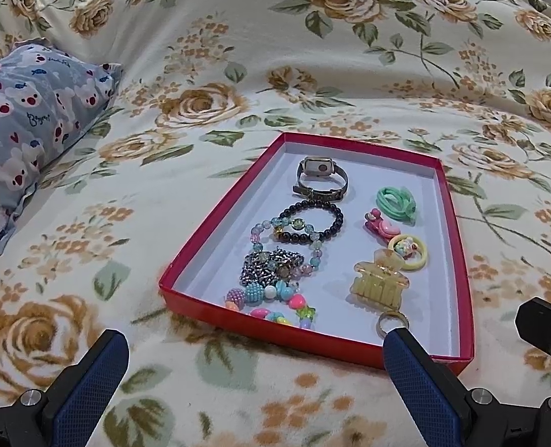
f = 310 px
Please report the distance between the lens and pixel column 359, row 65.
Roughly 0.576 m.
Please report the distance between the lens and pixel column 125, row 219.
Roughly 0.344 m.
Please report the distance between the lens and pixel column 118, row 34.
Roughly 0.584 m.
Please report the distance between the lens and pixel column 437, row 54.
Roughly 0.553 m.
Please report the distance between the lens and pixel column 9, row 358.
Roughly 0.195 m.
Please report the distance between the lens and pixel column 170, row 176.
Roughly 0.419 m.
